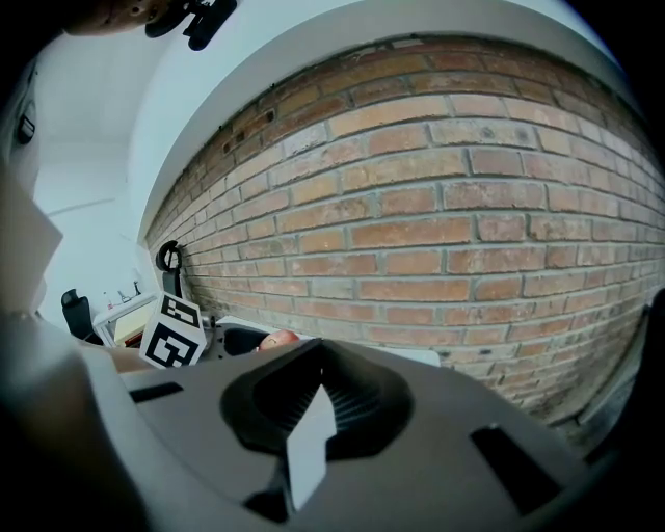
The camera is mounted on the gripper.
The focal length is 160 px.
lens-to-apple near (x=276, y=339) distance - 22.7 cm.
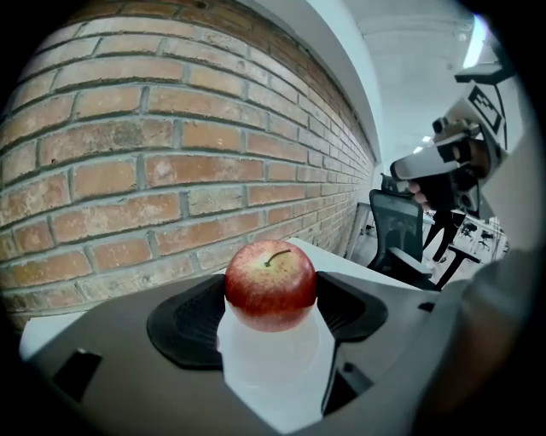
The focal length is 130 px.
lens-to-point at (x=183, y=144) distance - 16.1 cm.
